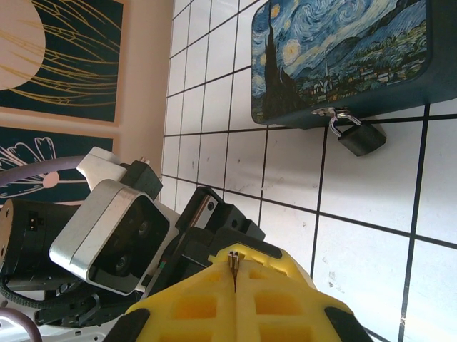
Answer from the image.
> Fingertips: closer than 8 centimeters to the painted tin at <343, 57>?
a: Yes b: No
b
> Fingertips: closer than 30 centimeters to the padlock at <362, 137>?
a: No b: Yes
b
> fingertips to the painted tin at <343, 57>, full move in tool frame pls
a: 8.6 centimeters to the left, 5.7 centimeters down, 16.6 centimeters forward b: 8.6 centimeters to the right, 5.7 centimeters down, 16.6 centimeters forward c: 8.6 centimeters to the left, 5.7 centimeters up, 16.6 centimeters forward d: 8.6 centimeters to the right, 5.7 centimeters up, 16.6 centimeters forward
d
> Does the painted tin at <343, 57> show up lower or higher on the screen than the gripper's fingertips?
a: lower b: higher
b
